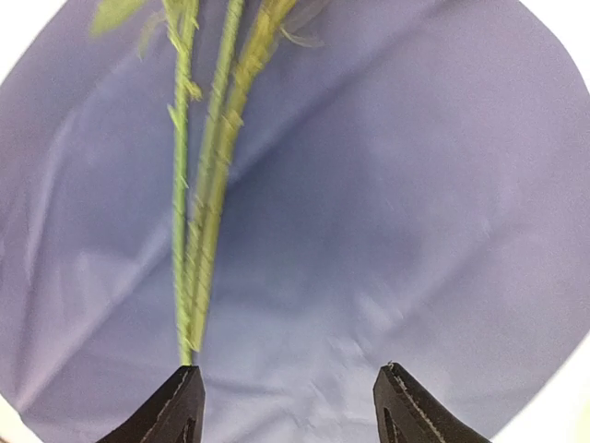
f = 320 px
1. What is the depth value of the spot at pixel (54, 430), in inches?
It's 8.2 inches away.
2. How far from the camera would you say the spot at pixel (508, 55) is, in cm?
Close to 16.5 centimeters.
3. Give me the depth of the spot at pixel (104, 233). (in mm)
Its depth is about 195 millimeters.
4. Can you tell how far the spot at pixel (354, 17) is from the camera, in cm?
Close to 17.6 centimeters.
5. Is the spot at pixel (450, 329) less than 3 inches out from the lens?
no
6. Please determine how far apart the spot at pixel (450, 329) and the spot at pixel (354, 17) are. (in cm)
It's about 20.8 centimeters.
